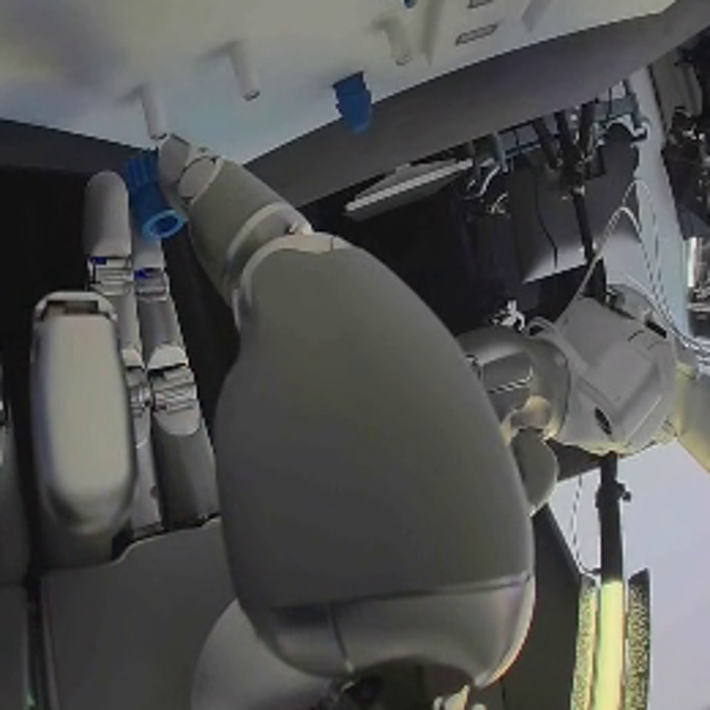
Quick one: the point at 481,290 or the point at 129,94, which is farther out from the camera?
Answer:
point at 481,290
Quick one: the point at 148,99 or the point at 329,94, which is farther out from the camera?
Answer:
point at 329,94
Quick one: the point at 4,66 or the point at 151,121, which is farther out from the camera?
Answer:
point at 151,121
